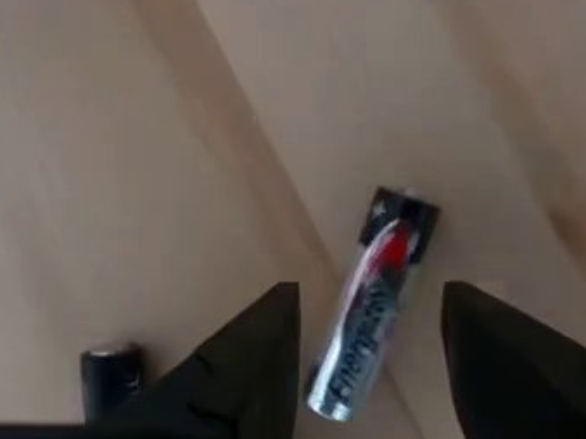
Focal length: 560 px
1. Pixel (189, 144): more than 6.6 centimeters from the lens or not? (Y/N)
Y
2. Find the distance between pixel (467, 432) and the camera.
About 9.1 centimeters
3. Pixel (524, 239) is how far from the camera?
About 11.4 centimeters
4. Is it pixel (38, 332) or pixel (237, 427) that's farther from the camera?
Pixel (38, 332)
5. Work out how far pixel (528, 113) is from the camera's viewpoint.
About 11.3 centimeters
6. How distant is pixel (524, 239) from pixel (189, 144)?
About 7.7 centimeters
